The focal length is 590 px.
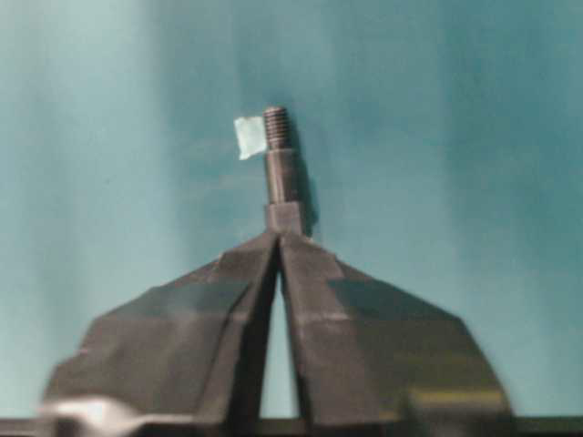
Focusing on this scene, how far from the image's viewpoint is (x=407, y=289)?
0.268m

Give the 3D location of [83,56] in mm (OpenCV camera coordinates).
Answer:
(-89, -75, 259)

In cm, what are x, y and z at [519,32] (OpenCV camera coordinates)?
(10.0, -8.4, 25.4)

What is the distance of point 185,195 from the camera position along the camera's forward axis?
264 millimetres

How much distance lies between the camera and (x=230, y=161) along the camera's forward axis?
0.262 meters

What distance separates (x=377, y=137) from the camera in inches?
10.22

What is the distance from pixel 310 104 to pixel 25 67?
126 millimetres

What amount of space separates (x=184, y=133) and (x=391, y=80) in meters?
0.093

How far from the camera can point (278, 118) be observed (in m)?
0.249

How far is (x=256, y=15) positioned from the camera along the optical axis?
0.836 feet

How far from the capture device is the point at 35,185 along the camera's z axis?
0.874ft

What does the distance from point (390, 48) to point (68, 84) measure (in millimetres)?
141

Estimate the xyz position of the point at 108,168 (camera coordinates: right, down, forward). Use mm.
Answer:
(-80, -26, 264)

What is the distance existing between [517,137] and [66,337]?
0.223 meters

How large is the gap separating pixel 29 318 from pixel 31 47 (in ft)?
0.400

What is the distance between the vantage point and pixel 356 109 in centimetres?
25.8

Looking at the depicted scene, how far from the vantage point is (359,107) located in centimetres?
25.8

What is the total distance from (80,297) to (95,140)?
0.072 m
